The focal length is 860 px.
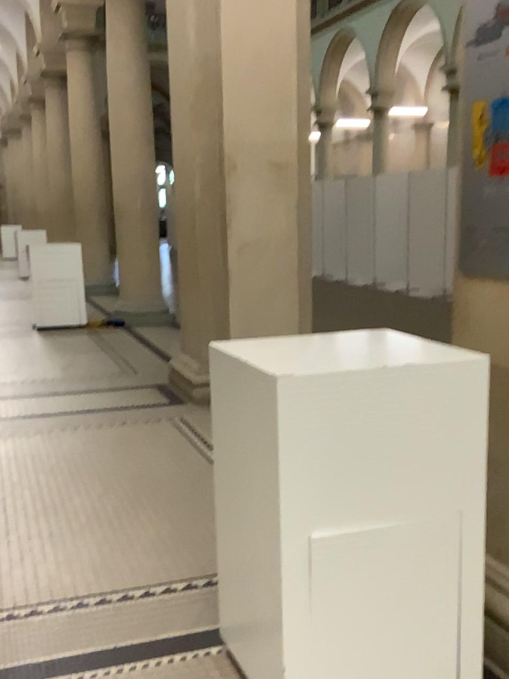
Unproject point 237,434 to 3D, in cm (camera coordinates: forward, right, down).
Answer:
(232, -5, 26)

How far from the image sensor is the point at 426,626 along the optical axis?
2296mm

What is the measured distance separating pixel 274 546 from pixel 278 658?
0.98 ft

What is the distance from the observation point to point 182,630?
2832 mm

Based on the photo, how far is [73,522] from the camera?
384 cm

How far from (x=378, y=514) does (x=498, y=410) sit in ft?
2.28

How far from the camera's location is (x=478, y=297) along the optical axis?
8.81ft

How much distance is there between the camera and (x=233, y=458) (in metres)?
2.35

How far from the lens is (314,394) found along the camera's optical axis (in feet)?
6.84

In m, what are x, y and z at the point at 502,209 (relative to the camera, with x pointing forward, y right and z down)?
(2.54, 0.73, -0.38)

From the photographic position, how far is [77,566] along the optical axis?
3.37 m

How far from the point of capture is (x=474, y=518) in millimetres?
2275

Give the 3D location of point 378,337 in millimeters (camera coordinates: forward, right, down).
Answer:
(2263, 328, -4)

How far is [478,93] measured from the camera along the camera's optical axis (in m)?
2.60
